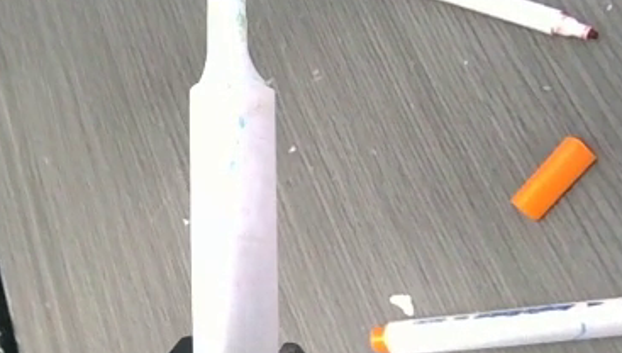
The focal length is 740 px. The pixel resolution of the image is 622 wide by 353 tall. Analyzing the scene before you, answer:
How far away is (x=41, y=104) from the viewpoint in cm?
38.8

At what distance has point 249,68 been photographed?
10.6 centimetres

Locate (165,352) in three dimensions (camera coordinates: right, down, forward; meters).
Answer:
(-0.066, 0.079, 0.320)

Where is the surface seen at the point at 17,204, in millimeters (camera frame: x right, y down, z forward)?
(-155, 15, 377)

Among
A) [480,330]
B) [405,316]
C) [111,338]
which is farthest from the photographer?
[111,338]

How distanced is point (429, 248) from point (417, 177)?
0.029m

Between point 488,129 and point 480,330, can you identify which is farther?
point 488,129

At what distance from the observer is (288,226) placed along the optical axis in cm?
31.2

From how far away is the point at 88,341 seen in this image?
338 millimetres

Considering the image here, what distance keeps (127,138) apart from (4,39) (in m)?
0.115

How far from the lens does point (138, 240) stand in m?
0.341

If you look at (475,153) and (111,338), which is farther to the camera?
(111,338)

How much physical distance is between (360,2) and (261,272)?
24.0 cm

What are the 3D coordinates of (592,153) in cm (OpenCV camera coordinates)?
(9.9, -0.7, 27.1)

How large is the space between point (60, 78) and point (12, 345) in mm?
142

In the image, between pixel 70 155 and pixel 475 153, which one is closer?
pixel 475 153

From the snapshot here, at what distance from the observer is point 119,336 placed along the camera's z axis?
13.05 inches

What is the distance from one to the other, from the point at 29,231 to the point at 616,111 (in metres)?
0.276

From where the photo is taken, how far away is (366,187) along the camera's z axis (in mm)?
302

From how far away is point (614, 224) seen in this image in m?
0.262

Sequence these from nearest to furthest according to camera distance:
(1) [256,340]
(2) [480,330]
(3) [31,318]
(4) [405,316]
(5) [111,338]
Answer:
1. (1) [256,340]
2. (2) [480,330]
3. (4) [405,316]
4. (5) [111,338]
5. (3) [31,318]

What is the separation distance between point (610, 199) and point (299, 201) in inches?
4.70

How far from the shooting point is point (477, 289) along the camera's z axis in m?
0.274
